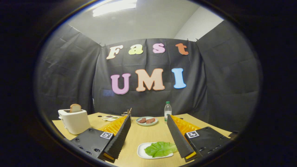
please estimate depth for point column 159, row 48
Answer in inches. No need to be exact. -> 42 in
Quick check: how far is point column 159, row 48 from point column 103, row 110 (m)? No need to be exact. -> 1.36 m
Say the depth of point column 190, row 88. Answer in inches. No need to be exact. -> 36 in
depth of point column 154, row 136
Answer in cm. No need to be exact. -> 37 cm
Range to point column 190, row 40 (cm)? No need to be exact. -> 119 cm
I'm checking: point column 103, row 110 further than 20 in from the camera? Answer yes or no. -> yes
